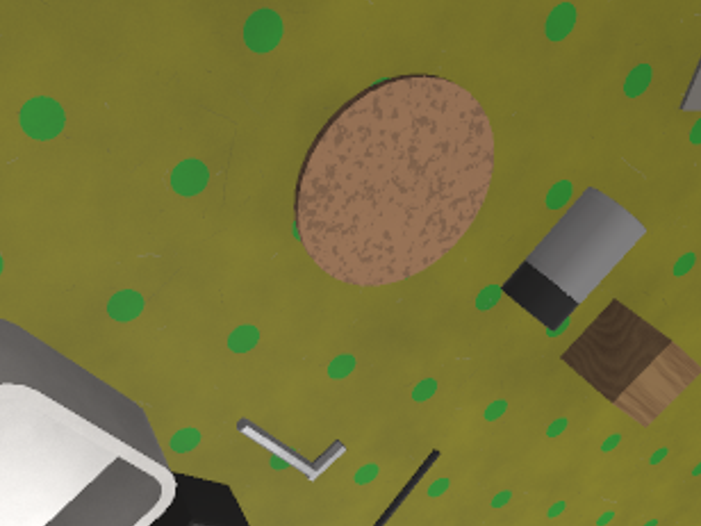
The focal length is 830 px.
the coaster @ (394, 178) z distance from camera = 35.1 centimetres
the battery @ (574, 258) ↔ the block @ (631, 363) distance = 8.4 centimetres
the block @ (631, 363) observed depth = 43.9 centimetres
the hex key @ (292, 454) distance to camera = 40.0 centimetres
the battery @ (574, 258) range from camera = 39.0 centimetres
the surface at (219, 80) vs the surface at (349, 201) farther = the surface at (349, 201)
